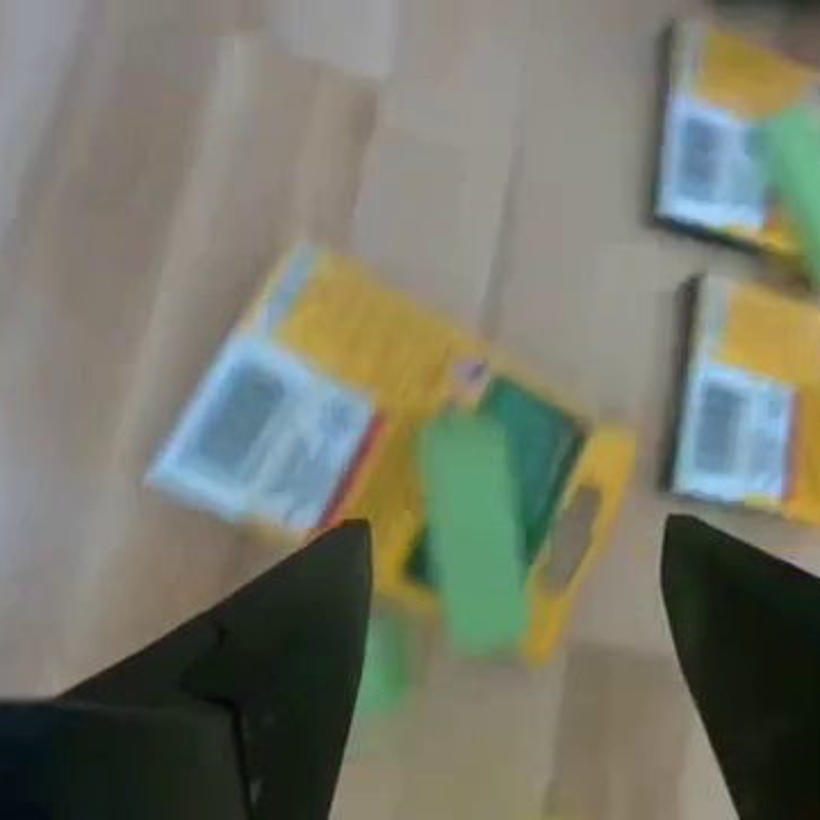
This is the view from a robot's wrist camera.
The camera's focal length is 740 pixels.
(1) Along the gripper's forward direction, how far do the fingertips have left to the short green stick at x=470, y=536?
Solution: Counting only the direction the gripper points, the short green stick at x=470, y=536 is ahead of the jaw tips by 7.2 cm.
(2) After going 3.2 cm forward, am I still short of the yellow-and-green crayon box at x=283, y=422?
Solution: yes
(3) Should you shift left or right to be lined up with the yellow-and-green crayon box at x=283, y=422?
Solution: From the hand's current position, the yellow-and-green crayon box at x=283, y=422 is to the left.
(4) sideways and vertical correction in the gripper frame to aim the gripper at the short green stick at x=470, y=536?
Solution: The sideways and vertical offset from the gripper's axis to the short green stick at x=470, y=536 is 0.7 cm left and 3.8 cm down.
